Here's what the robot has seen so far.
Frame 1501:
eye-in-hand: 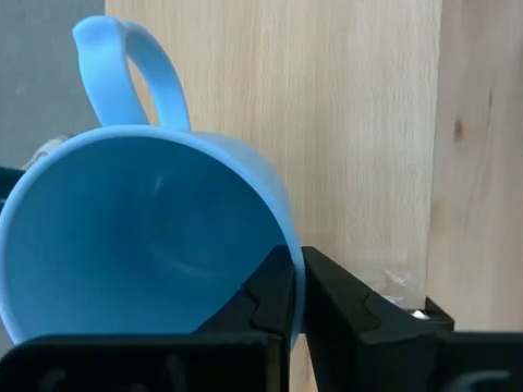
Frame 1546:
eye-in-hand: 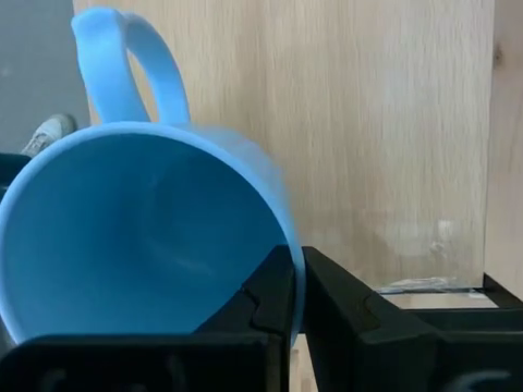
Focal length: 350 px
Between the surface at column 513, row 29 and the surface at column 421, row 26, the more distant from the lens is the surface at column 513, row 29.
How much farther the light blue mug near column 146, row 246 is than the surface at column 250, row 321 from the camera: 9 cm.
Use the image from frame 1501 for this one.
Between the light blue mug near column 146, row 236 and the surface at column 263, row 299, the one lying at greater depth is the light blue mug near column 146, row 236.
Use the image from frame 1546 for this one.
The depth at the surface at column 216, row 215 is 15 cm.
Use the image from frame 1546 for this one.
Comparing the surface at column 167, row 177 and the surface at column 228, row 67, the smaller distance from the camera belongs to the surface at column 167, row 177.
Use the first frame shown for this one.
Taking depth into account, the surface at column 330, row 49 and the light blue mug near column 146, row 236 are 15 cm apart.
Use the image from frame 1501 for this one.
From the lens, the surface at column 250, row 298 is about 7 cm away.
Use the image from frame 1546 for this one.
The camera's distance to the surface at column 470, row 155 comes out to 17 cm.
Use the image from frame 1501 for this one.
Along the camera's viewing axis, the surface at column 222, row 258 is 15 cm out.
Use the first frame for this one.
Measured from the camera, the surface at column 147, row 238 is 15 cm away.
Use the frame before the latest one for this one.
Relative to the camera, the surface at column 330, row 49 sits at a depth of 21 cm.
